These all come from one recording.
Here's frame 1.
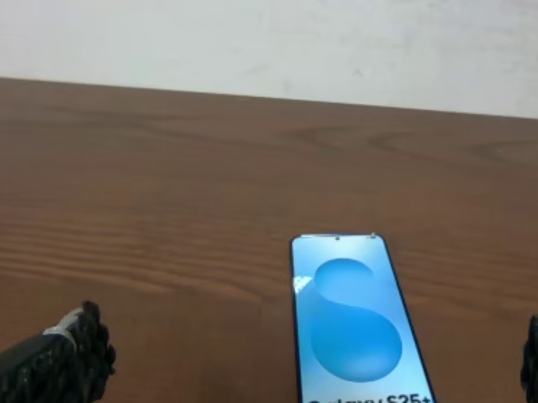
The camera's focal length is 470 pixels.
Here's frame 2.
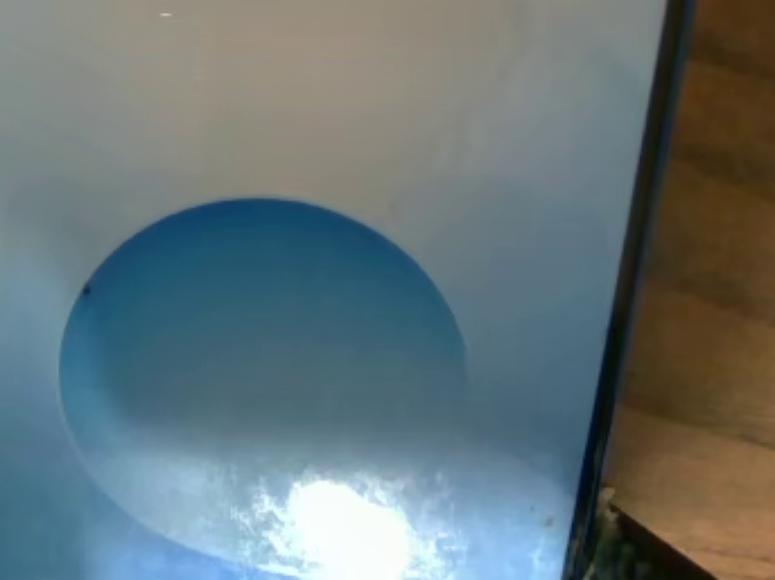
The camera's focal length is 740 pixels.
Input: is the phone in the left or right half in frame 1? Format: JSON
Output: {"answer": "right"}
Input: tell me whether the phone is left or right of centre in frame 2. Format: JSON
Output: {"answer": "left"}
